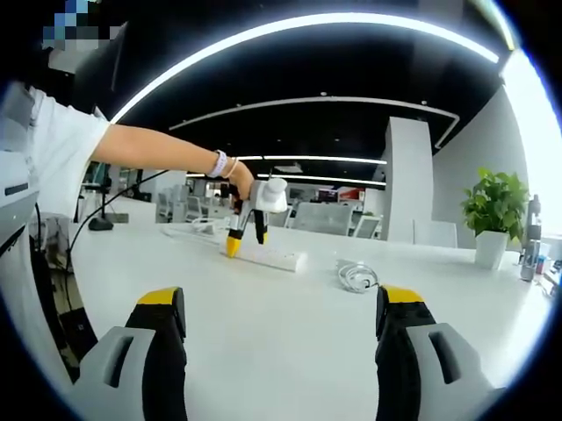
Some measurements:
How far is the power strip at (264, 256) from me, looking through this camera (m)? About 0.398 metres.
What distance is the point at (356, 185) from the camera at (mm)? 5005 millimetres or so.
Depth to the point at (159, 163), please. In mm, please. The camera is 310 millimetres from the point at (159, 163).
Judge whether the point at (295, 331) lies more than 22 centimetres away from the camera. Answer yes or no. no
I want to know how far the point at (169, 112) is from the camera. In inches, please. Roughly 129.3 inches from the viewpoint.
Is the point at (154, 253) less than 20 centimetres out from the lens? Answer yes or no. no
